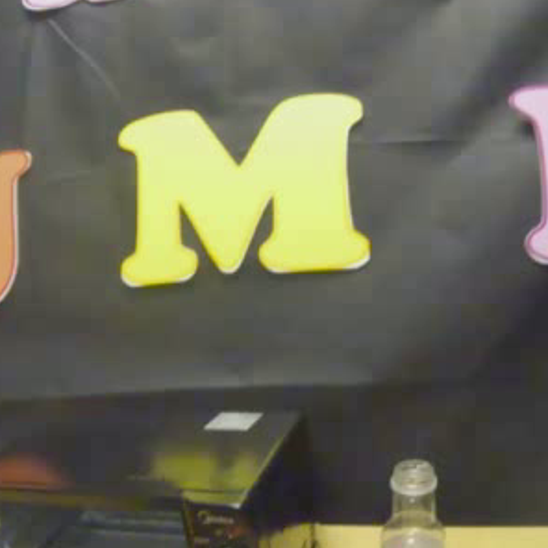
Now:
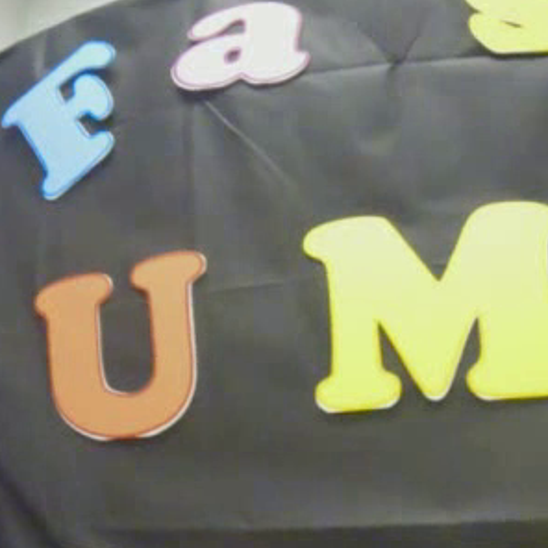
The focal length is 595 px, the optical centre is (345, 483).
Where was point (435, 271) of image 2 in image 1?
[237, 156]
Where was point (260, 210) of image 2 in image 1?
[84, 111]
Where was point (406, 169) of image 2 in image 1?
[221, 68]
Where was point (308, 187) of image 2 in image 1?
[129, 89]
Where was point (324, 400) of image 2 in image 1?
[128, 275]
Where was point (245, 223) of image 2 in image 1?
[70, 123]
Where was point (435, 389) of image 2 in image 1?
[229, 263]
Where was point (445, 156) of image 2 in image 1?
[260, 56]
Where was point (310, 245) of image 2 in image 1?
[124, 138]
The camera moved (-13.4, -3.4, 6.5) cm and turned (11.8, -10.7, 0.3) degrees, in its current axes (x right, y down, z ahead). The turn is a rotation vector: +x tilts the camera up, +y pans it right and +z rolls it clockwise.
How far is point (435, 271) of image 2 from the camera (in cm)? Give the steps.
Same point in image 1: (237, 156)
Lens distortion: too large to triangulate
Estimated depth ~ 74.9 cm
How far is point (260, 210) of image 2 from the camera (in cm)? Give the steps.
Same point in image 1: (84, 111)
Lens distortion: too large to triangulate
Estimated depth ~ 78.1 cm
